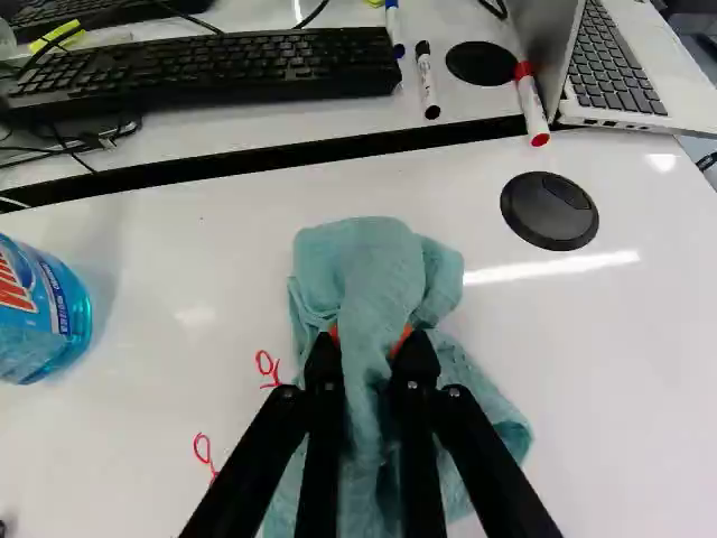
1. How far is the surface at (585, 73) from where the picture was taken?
It's about 0.302 m away.
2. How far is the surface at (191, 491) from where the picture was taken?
It's about 0.172 m away.
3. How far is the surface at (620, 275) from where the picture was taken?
It's about 0.228 m away.
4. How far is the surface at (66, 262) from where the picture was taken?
It's about 0.237 m away.
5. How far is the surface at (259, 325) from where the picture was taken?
It's about 0.214 m away.
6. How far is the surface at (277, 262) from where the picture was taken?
It's about 0.235 m away.
